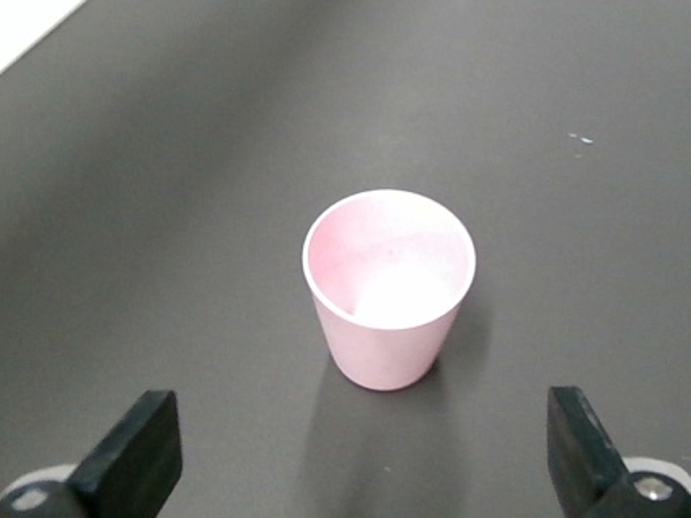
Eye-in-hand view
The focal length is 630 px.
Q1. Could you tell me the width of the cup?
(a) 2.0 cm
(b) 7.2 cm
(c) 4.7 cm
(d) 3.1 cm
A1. b

